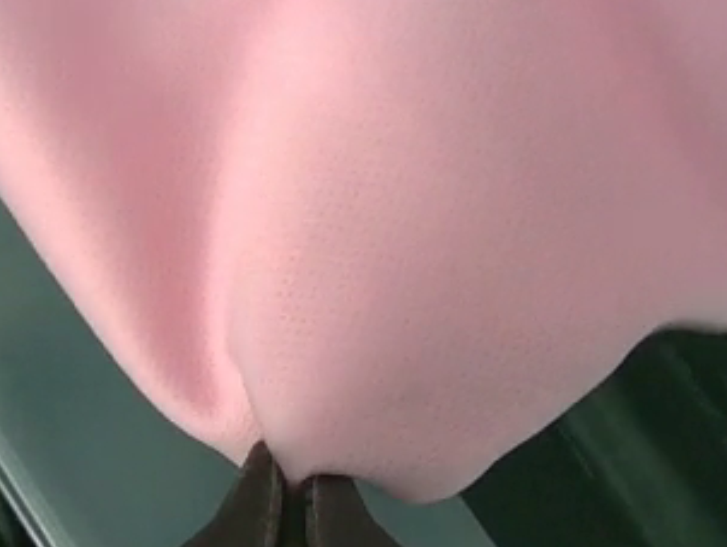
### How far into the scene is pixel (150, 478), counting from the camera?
~0.481 meters

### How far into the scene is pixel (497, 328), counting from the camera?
~0.135 meters

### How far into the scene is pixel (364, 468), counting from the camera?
~0.132 meters

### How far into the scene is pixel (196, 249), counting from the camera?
~0.138 meters

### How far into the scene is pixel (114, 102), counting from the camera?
~0.141 meters

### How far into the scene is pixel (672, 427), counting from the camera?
~0.245 meters

